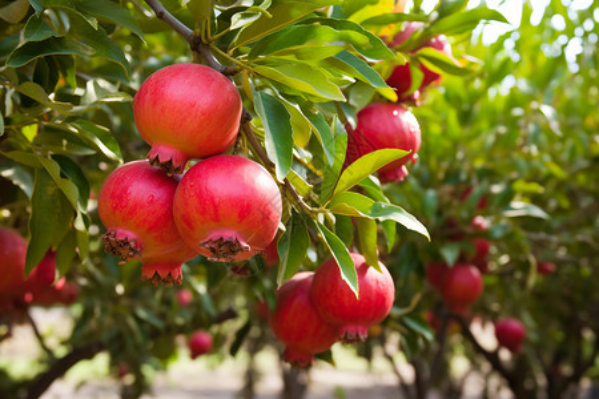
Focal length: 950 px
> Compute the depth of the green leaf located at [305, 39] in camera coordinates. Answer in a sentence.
The green leaf located at [305, 39] has a depth from the camera of 77.4 cm.
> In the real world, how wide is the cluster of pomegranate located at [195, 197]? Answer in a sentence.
Side to side, the width of the cluster of pomegranate located at [195, 197] is about 13.0 cm.
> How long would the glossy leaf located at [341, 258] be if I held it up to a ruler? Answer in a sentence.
Physically, the glossy leaf located at [341, 258] is about 7.1 cm in length.
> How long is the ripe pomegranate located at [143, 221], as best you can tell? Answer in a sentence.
Judging from the image, the ripe pomegranate located at [143, 221] is about 10.1 cm long.
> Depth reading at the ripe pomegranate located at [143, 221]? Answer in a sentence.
The camera sees the ripe pomegranate located at [143, 221] at a depth of 74.7 cm.
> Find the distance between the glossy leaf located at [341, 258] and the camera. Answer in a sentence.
Looking through the camera, the glossy leaf located at [341, 258] is about 79.7 cm away.
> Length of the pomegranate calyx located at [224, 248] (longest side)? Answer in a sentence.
The maximum extent of the pomegranate calyx located at [224, 248] is roughly 3.7 cm.
